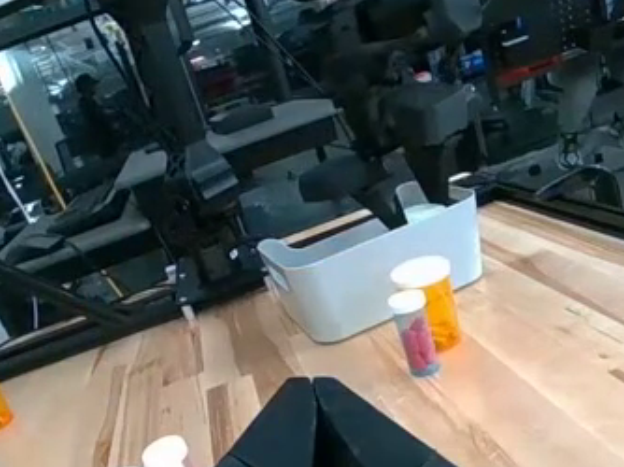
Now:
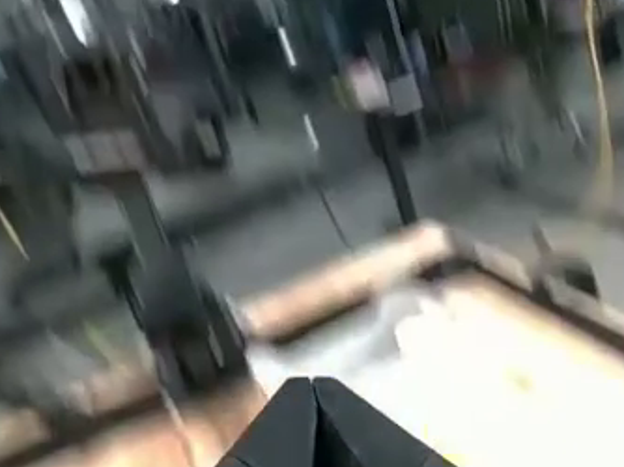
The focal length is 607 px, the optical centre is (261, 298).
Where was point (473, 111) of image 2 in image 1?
[535, 127]
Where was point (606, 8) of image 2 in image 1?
out of view
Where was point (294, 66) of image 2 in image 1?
hidden
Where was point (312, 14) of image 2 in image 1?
hidden
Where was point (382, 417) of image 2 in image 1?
on the gripper
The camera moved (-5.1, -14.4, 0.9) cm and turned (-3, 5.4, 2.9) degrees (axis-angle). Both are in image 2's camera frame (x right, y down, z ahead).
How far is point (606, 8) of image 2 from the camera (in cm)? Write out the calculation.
In image 1: out of view, so can't triangulate
Depth by eye ≈ 239.4 cm
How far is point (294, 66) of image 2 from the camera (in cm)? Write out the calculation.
In image 1: hidden, so can't triangulate
Depth by eye ≈ 326.8 cm
